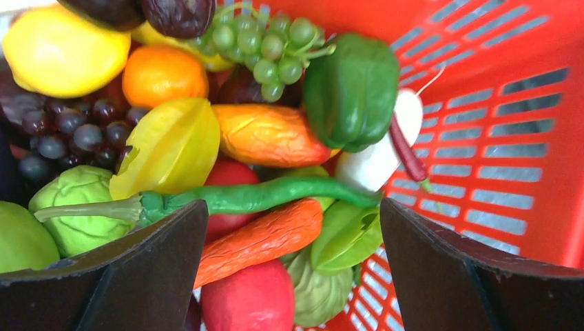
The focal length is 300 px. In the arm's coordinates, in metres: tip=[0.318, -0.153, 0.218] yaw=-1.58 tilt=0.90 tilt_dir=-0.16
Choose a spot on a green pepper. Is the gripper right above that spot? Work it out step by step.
Green pepper: at (351, 77)
Where the gripper would land: (274, 191)
Offset right in the image ≈ 0.054 m
Offset up in the image ≈ 0.083 m
Image right, in the arm's axes = (cos(yaw), sin(yaw)) = (cos(-1.58), sin(-1.58)) = (-0.009, -1.000)
Image up, in the arm's axes = (-sin(yaw), cos(yaw)) = (1.000, -0.009)
Move = offset right * image right + offset up * image up = 0.054 * (-0.009, -1.000) + 0.083 * (1.000, -0.009) = (0.083, -0.055) m
Goal = tip + move = (0.318, -0.153) + (0.083, -0.055) = (0.401, -0.208) m
Length of the move = sqrt(0.083^2 + (-0.055)^2) = 0.100 m
Lined up (within 0.02 m)? 0.100 >= 0.02, so no
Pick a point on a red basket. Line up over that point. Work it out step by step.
Red basket: at (501, 138)
Where the gripper would land: (274, 191)
Offset right in the image ≈ 0.154 m
Offset up in the image ≈ 0.037 m
Image right, in the arm's axes = (cos(yaw), sin(yaw)) = (cos(-1.58), sin(-1.58)) = (-0.009, -1.000)
Image up, in the arm's axes = (-sin(yaw), cos(yaw)) = (1.000, -0.009)
Move = offset right * image right + offset up * image up = 0.154 * (-0.009, -1.000) + 0.037 * (1.000, -0.009) = (0.036, -0.154) m
Goal = tip + move = (0.318, -0.153) + (0.036, -0.154) = (0.354, -0.307) m
Length of the move = sqrt(0.036^2 + (-0.154)^2) = 0.158 m
Already lined up (within 0.02 m)? 0.158 >= 0.02, so no
